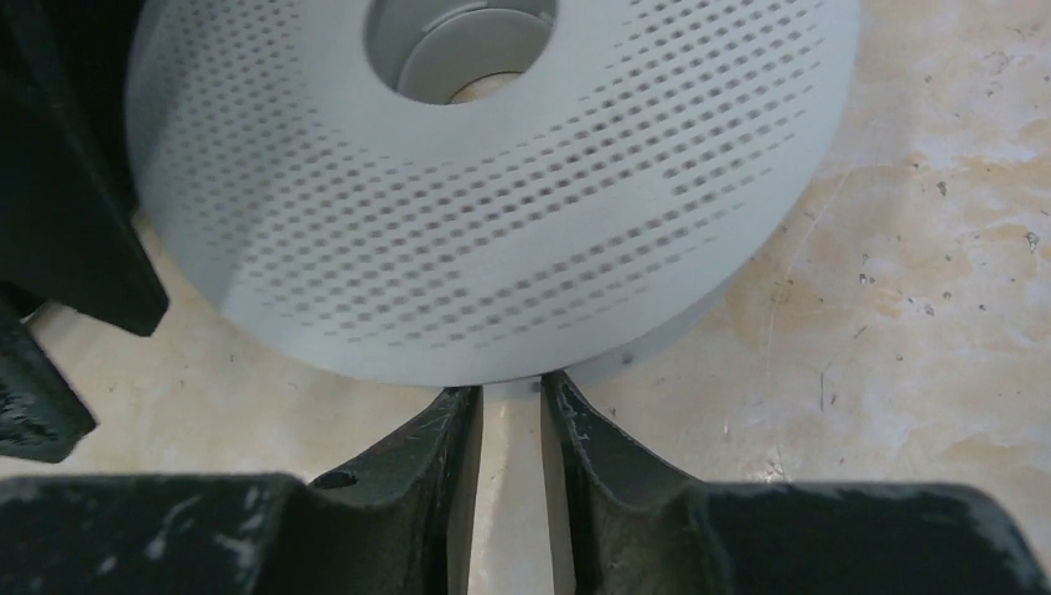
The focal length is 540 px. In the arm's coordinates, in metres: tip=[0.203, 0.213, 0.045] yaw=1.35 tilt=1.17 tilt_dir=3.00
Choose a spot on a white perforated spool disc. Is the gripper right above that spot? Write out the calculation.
White perforated spool disc: at (439, 244)
Where the gripper would land: (511, 375)
Gap right in the picture ~ -0.011 m
Gap up in the picture ~ 0.025 m
Picture right, in the arm's axes = (cos(yaw), sin(yaw)) = (cos(1.35), sin(1.35)) = (0.219, 0.976)
Picture up, in the arm's axes = (-sin(yaw), cos(yaw)) = (-0.976, 0.219)
Move = gap right * picture right + gap up * picture up = -0.011 * (0.219, 0.976) + 0.025 * (-0.976, 0.219) = (-0.027, -0.005) m
New position = tip + move = (0.203, 0.213) + (-0.027, -0.005) = (0.176, 0.208) m
Distance to move = sqrt((-0.027)**2 + (-0.005)**2) = 0.027 m
Lined up (within 0.02 m)? 0.027 >= 0.02, so no
